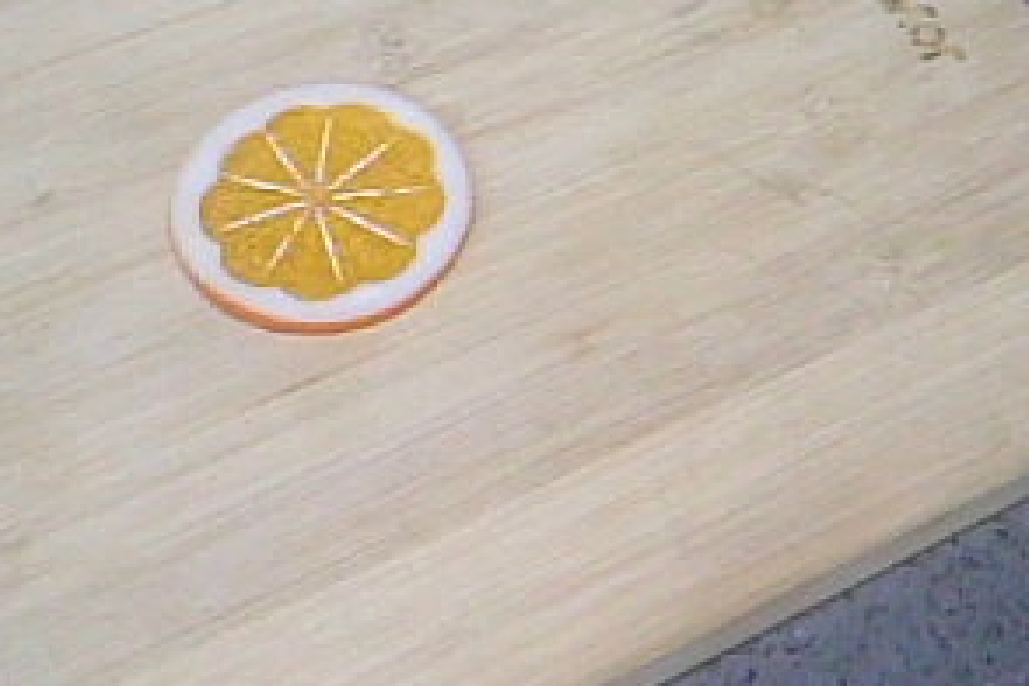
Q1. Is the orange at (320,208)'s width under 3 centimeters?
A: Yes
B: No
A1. B

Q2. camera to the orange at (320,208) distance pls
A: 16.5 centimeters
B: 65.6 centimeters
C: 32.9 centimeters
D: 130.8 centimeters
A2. C

